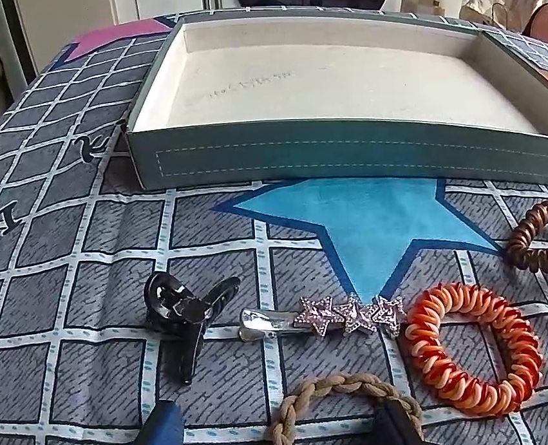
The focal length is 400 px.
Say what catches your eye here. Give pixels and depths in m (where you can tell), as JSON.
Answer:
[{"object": "orange coil tie", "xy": [474, 359]}, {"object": "empty teal tray", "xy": [377, 159], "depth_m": 0.190}, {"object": "star barrette", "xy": [326, 317], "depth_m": 0.136}]

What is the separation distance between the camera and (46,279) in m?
0.161

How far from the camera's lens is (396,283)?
0.153m

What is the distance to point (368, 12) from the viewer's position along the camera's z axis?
0.463 m

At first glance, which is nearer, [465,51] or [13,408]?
[13,408]

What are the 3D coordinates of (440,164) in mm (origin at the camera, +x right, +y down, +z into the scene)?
(84, -33, 192)

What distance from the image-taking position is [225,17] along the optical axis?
1.078 feet

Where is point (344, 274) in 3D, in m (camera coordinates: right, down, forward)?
(0.028, 0.020, 0.156)

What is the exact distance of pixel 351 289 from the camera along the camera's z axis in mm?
151

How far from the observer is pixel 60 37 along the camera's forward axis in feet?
2.877

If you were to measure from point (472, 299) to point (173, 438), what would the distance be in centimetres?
11.8

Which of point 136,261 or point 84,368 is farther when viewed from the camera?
point 136,261

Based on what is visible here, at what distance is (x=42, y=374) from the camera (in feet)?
0.413

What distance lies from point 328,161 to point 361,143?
0.060ft

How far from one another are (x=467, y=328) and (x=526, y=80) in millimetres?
243

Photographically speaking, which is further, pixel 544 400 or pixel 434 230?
pixel 434 230

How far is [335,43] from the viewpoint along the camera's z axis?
0.343 meters

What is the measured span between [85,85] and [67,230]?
206 mm
